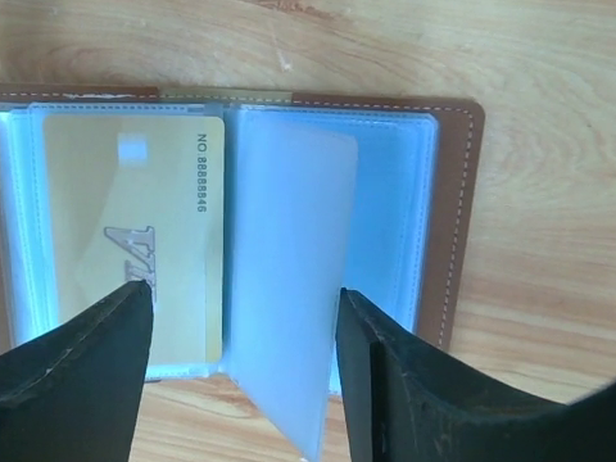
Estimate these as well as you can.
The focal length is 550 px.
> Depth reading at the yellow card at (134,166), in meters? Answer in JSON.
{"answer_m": 0.168}
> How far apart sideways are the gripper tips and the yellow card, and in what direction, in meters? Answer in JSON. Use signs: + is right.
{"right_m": -0.034}
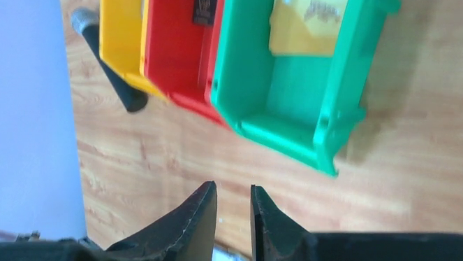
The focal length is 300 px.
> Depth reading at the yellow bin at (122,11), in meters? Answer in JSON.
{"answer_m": 0.417}
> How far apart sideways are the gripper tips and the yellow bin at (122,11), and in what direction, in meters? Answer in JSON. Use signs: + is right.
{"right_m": -0.166}
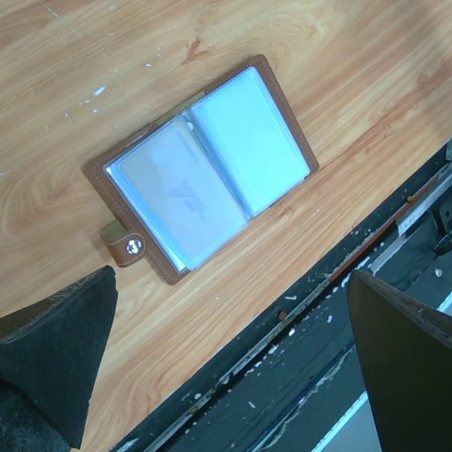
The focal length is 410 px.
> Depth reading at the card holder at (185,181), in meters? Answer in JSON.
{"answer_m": 0.287}
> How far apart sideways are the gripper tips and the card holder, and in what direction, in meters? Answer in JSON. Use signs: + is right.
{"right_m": -0.034}
